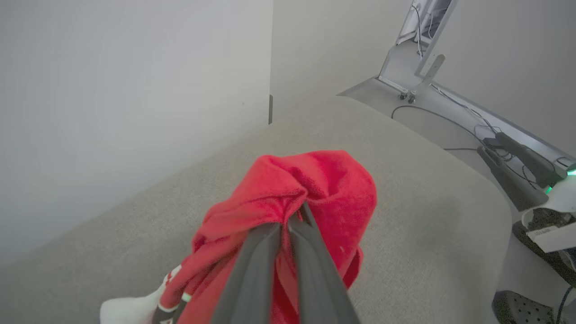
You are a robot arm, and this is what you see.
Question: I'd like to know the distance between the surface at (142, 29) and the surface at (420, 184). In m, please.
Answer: That's roughly 0.582 metres.

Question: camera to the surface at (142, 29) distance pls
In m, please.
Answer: Its depth is about 0.353 metres.

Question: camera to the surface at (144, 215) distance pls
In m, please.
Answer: Close to 0.338 metres.

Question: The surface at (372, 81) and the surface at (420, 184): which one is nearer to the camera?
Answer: That would be the surface at (420, 184).

